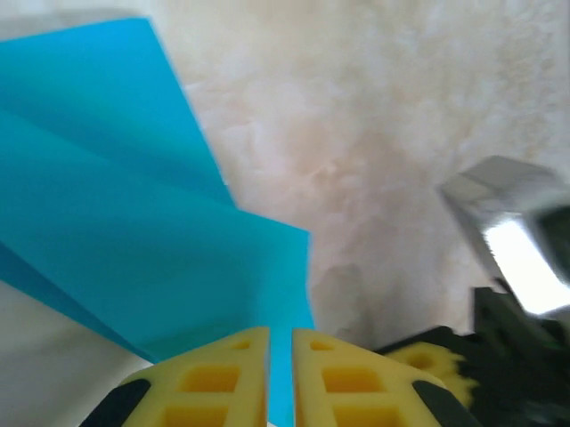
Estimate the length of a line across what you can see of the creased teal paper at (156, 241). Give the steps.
Actual span ≈ 4.3 cm
Edge pixels: (119, 333), (178, 187)
Span in pixels = √((178 - 119)² + (333 - 187)²) = 157 px
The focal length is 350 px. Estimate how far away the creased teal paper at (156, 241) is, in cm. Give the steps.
Depth = focal length · actual span / span in pixels = 350 · 4.3 / 157 = 9.6 cm
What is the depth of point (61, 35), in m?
0.081
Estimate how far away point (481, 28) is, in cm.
23.7
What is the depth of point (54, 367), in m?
0.085
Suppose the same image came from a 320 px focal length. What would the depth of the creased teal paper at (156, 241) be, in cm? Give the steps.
Depth = focal length · actual span / span in pixels = 320 · 4.3 / 157 = 8.8 cm
